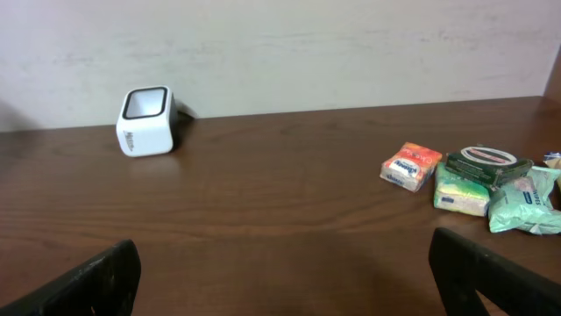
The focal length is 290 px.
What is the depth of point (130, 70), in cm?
54.5
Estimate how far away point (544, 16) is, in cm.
50.3
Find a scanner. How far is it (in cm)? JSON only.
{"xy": [147, 120], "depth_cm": 45.3}
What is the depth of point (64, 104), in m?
0.581
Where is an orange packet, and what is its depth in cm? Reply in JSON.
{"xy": [410, 165], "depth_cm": 36.3}
